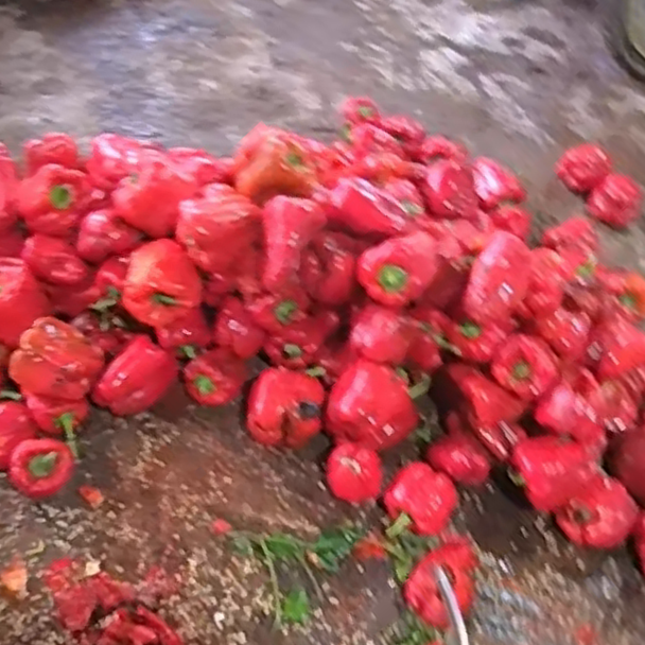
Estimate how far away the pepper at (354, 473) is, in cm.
90.9
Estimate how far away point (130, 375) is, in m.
0.932
